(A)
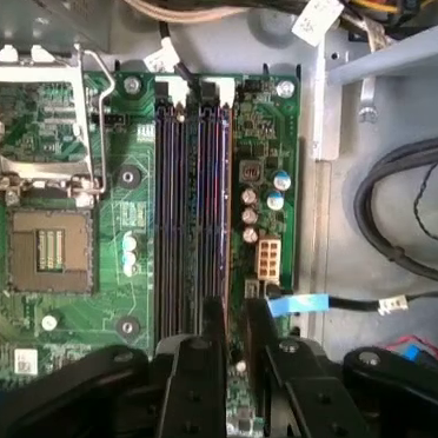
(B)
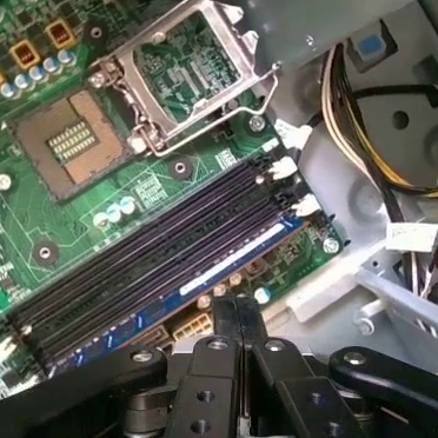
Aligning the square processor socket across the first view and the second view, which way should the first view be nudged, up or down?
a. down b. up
b
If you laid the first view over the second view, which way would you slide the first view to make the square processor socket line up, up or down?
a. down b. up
b
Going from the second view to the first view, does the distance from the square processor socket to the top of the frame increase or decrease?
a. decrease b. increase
b
